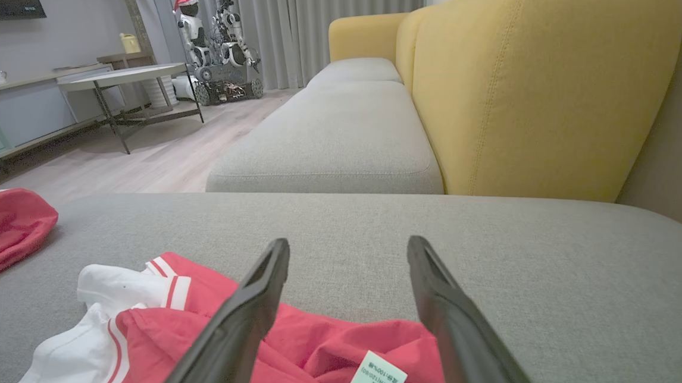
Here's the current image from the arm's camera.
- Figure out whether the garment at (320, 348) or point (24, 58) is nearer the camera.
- The closer one is the garment at (320, 348).
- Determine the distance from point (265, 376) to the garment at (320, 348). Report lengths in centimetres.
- Around 3.7 centimetres, point to point.
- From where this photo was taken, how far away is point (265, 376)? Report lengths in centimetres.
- 15.5 centimetres or so.
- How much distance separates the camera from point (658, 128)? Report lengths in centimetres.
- 47.7 centimetres from the camera.
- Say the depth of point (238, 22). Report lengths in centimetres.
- Estimated at 317.1 centimetres.
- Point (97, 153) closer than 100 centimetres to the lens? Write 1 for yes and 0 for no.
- 0
